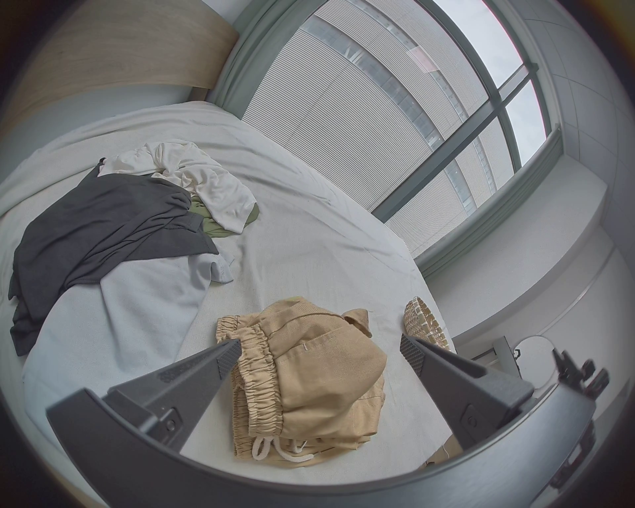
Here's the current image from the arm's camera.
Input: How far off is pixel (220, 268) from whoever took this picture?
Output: About 248 mm
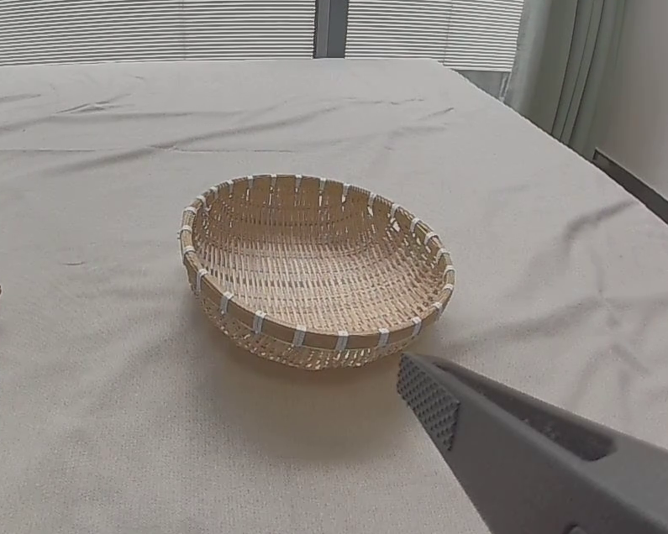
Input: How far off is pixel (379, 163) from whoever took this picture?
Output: About 751 mm
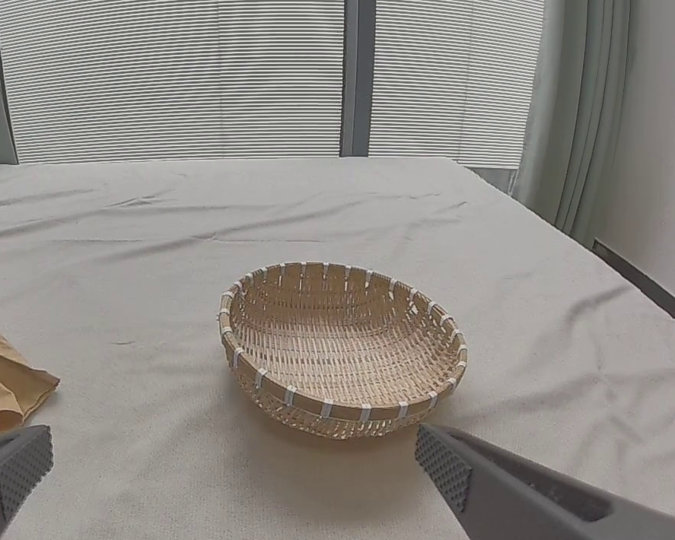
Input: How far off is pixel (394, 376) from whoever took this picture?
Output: About 478 mm
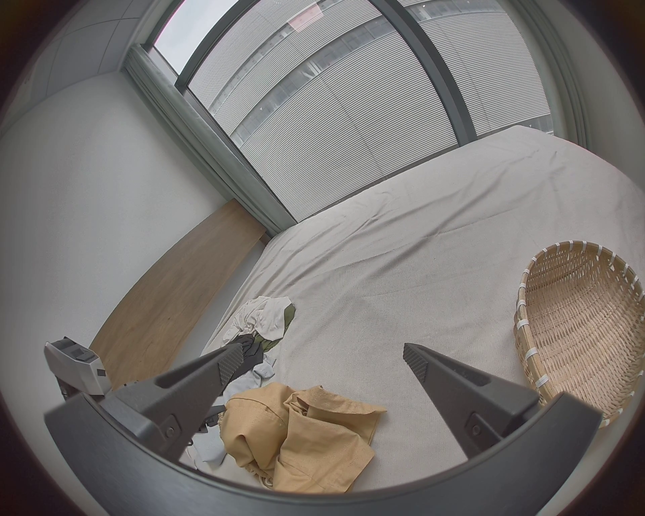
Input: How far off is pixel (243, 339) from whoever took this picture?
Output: About 531 mm
